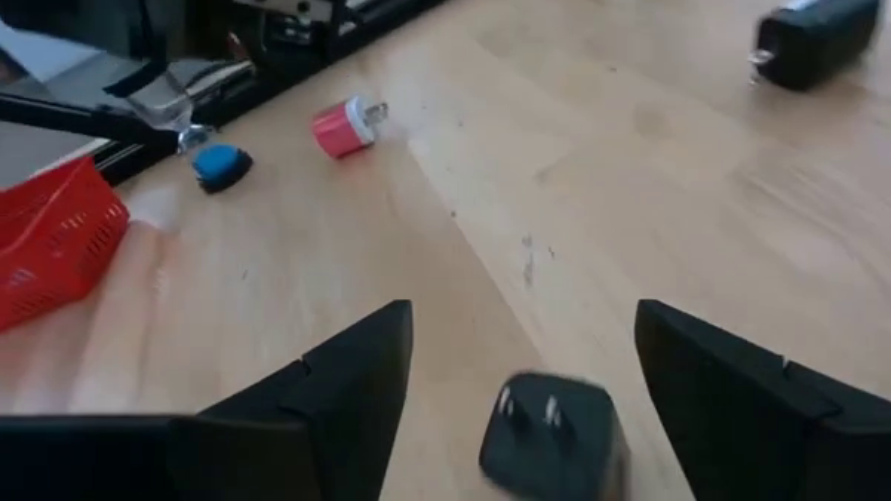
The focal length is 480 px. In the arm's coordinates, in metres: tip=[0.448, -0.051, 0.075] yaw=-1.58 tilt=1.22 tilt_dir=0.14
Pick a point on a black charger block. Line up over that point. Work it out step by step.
Black charger block: pixel (555, 451)
Where the gripper would land: (562, 392)
Offset right in the picture ~ -0.004 m
Offset up in the picture ~ -0.015 m
Picture right, in the arm's axes = (cos(yaw), sin(yaw)) = (cos(-1.58), sin(-1.58)) = (-0.009, -1.000)
Picture up, in the arm's axes = (-sin(yaw), cos(yaw)) = (1.000, -0.009)
Move = offset right * picture right + offset up * picture up = -0.004 * (-0.009, -1.000) + (-0.015) * (1.000, -0.009) = (-0.015, 0.004) m
Target = tip + move = (0.448, -0.051) + (-0.015, 0.004) = (0.433, -0.047) m
Length of the move = sqrt((-0.015)**2 + 0.004**2) = 0.016 m
Lined up before the move (within 0.02 m)? 0.016 < 0.02, so yes
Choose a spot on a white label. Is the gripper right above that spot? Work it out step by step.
White label: pixel (802, 2)
Where the gripper would land: (562, 392)
Offset right in the picture ~ 0.136 m
Offset up in the picture ~ 0.165 m
Picture right, in the arm's axes = (cos(yaw), sin(yaw)) = (cos(-1.58), sin(-1.58)) = (-0.009, -1.000)
Picture up, in the arm's axes = (-sin(yaw), cos(yaw)) = (1.000, -0.009)
Move = offset right * picture right + offset up * picture up = 0.136 * (-0.009, -1.000) + 0.165 * (1.000, -0.009) = (0.164, -0.137) m
Target = tip + move = (0.448, -0.051) + (0.164, -0.137) = (0.612, -0.188) m
Length of the move = sqrt(0.164**2 + (-0.137)**2) = 0.214 m
Lined up (within 0.02 m)? 0.214 >= 0.02, so no
